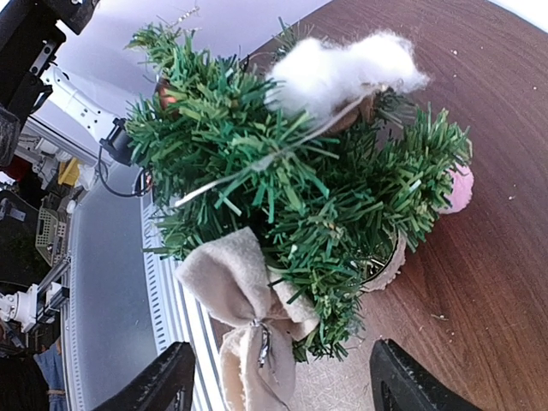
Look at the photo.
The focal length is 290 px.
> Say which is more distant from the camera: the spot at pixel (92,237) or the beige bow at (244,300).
the spot at pixel (92,237)
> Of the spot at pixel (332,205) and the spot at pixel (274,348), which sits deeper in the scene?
the spot at pixel (274,348)
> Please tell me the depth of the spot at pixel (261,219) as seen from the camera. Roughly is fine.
approx. 13 centimeters
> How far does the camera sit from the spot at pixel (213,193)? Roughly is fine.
approx. 13 centimeters
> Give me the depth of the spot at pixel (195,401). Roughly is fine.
approx. 34 centimeters
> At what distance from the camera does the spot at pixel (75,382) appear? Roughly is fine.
approx. 50 centimeters
